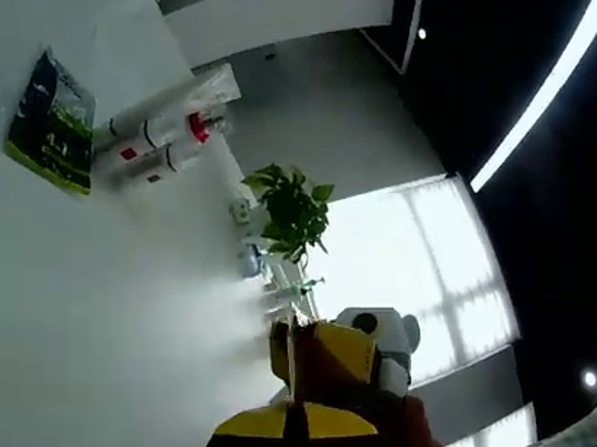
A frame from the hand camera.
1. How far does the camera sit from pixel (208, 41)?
2.34 m
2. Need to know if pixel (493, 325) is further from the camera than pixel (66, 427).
yes
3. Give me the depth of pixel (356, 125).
2.90 m
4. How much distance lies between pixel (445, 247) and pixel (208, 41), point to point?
2.80 m
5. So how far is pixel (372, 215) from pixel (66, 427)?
2.63 m
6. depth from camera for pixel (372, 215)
2.63 m
